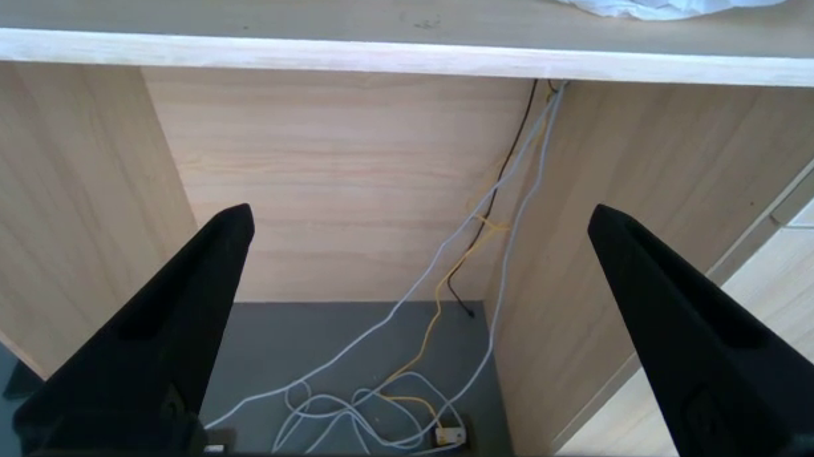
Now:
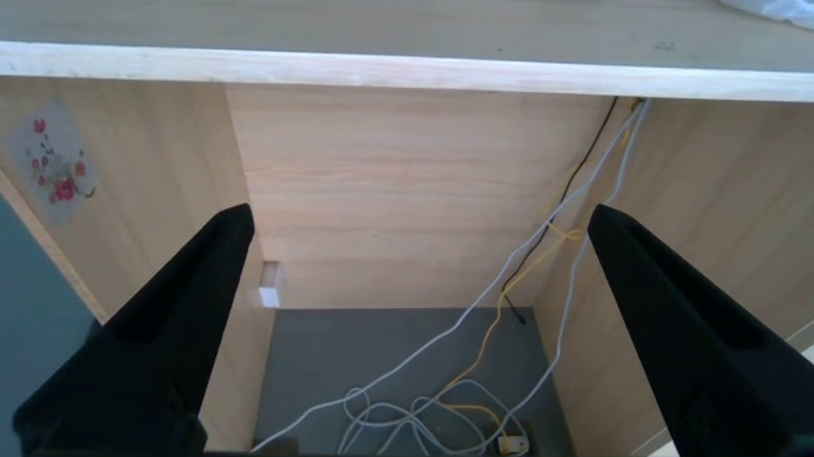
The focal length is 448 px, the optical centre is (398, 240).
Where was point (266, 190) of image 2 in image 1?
[198, 183]
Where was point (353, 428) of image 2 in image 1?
[292, 419]
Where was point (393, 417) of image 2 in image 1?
[333, 409]
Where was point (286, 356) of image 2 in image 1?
[232, 347]
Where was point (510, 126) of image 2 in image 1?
[432, 118]
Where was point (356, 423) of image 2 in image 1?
[295, 414]
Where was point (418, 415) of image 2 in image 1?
[358, 406]
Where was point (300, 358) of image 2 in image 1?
[246, 349]
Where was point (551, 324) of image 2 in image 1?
[494, 318]
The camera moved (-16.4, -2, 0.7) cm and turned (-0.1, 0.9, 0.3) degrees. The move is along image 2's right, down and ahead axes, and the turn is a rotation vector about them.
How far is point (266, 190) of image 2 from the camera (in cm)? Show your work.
Same point in image 1: (198, 183)
Lens distortion: small
With the camera's turn undone = (198, 183) rotated by (0.1, -0.9, -0.3) degrees = (189, 183)
Shift in x = 189 - 266 = -77 px
Pixels from centre = 189 - 398 = -209 px
Depth = (focal length * move right - pixels from centre * move ahead) / shift = (448 * (-16.4) - (-209) * 0.7) / (-77) = (-7347.2 - (-146.3)) / (-77) = -7200.9 / (-77) = 93.5 cm
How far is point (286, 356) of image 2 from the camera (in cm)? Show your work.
Same point in image 1: (232, 347)
Lens distortion: small
With the camera's turn undone = (232, 347) rotated by (0.1, -0.9, -0.3) degrees = (225, 348)
Shift in x = 225 - 286 = -61 px
Pixels from centre = 225 - 398 = -173 px
Depth = (focal length * move right - pixels from centre * move ahead) / shift = (448 * (-16.4) - (-173) * 0.7) / (-61) = (-7347.2 - (-121.1)) / (-61) = -7226.1 / (-61) = 118.5 cm
